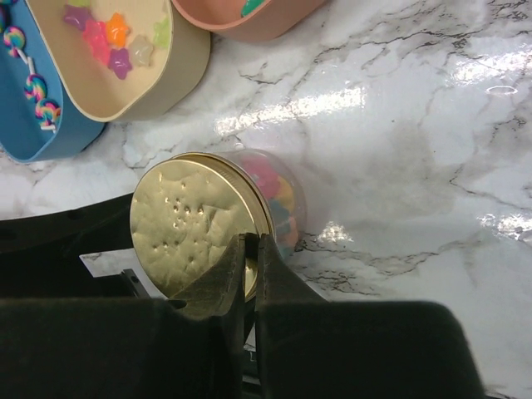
> left or right to line up w/ the beige tray at (150, 91)?
Left.
> How far must I translate sideways so my jaws align with the blue tray at (28, 143)?
Left 20 centimetres.
> Report fingertip-to-gold lid at (193, 201) range.
About 3 centimetres.
> How much does the wrist need to advance for the fingertips to be even with the beige tray at (150, 91)?
About 9 centimetres.
